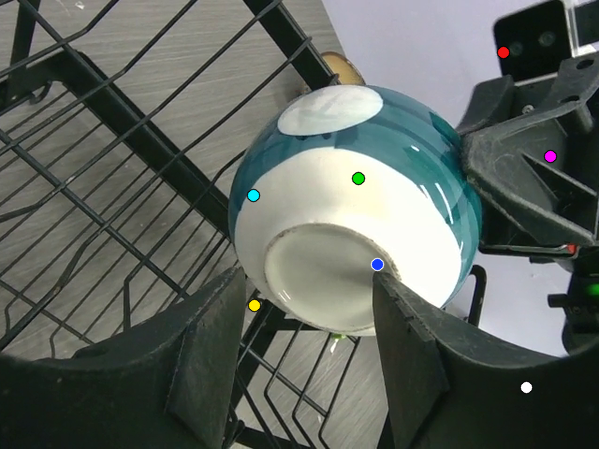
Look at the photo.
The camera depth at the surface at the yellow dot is 0.440 meters.
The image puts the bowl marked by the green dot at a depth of 0.132 meters.
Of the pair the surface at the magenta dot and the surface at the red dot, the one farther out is the surface at the red dot.
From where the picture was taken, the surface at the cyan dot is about 0.148 meters away.
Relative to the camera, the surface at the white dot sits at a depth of 0.046 meters.
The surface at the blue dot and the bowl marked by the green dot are 0.029 meters apart.
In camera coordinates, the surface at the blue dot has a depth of 0.134 meters.
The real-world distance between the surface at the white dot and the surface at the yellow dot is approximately 0.407 meters.
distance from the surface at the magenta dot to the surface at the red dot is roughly 0.107 meters
